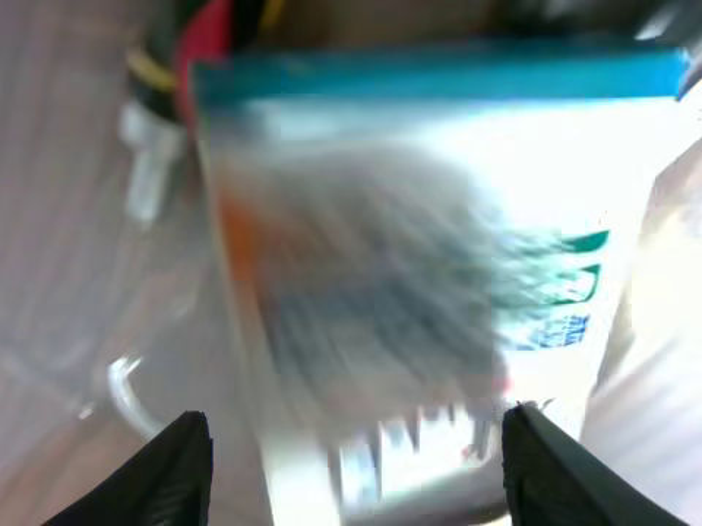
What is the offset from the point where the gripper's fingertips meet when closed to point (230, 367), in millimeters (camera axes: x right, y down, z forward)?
(-50, 6, 87)

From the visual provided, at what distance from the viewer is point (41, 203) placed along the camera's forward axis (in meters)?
0.18

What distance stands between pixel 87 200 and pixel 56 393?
0.10 meters

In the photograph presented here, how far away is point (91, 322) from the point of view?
0.19 metres

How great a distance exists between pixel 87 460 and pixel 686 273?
25.9 centimetres

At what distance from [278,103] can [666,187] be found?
0.330ft

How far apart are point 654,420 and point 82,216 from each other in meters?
0.20

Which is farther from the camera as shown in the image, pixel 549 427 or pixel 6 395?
pixel 6 395

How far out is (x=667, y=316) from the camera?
13.0 cm

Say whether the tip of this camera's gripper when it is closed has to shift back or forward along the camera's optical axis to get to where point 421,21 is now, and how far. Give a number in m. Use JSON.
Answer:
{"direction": "forward", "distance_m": 0.019}

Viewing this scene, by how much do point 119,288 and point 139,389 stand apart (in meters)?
0.05

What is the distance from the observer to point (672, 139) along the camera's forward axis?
112 mm

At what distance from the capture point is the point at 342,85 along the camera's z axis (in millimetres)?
87

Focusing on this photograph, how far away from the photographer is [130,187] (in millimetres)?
161

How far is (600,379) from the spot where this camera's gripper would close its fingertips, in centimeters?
8.8

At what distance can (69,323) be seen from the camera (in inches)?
7.77

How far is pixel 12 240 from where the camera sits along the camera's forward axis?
188 mm

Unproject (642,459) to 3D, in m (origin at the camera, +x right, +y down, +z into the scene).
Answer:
(0.096, 0.065, 0.150)

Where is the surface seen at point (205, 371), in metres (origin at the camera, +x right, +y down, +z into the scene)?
(-0.056, 0.042, 0.186)

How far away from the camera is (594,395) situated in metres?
0.14

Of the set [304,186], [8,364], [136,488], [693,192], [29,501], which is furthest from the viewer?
[29,501]

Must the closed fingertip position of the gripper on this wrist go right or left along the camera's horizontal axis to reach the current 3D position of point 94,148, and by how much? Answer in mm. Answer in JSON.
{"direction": "left", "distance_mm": 89}

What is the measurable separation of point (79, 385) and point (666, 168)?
9.16 inches

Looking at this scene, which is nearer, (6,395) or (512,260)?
(512,260)

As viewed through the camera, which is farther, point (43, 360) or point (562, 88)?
point (43, 360)

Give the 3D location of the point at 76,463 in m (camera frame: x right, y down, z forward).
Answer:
(-0.132, 0.097, 0.235)

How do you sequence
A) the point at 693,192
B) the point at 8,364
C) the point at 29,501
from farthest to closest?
the point at 29,501, the point at 8,364, the point at 693,192
